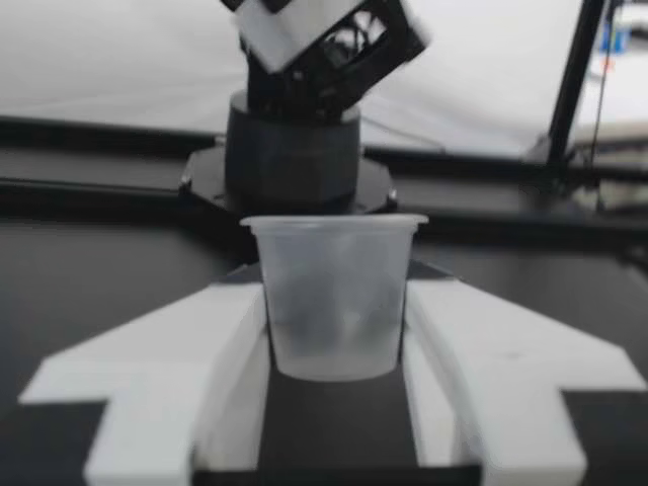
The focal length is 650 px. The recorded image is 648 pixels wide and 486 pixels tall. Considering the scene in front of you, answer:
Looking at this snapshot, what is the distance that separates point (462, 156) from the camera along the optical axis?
0.753m

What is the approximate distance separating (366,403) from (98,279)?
8.71 inches

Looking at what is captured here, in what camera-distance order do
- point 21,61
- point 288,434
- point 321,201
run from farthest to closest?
point 21,61 → point 321,201 → point 288,434

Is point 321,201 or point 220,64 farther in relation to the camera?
point 220,64

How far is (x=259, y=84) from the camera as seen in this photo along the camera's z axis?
54.2 centimetres

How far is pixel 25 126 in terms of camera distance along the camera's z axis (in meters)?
0.702

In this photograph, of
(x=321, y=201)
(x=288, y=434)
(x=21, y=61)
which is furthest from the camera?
(x=21, y=61)

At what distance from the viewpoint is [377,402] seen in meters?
0.388

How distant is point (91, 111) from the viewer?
0.835m

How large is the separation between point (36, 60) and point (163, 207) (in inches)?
14.00

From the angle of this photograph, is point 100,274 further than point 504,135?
No

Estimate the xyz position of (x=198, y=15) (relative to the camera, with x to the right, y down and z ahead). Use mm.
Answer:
(-186, -288, 829)

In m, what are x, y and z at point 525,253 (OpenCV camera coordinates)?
(0.162, 0.013, 0.576)

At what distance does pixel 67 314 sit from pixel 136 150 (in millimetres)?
315

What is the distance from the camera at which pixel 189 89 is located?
0.872m

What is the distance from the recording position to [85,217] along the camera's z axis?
1.829 feet

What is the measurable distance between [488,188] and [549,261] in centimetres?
16.2

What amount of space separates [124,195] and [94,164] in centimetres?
11.0

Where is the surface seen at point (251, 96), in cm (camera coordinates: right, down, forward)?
(-7.9, -12.2, 55.2)

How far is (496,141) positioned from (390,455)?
1.893 ft

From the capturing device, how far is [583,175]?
76.7 cm

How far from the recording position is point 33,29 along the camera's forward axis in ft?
2.540

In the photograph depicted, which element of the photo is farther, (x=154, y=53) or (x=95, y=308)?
(x=154, y=53)
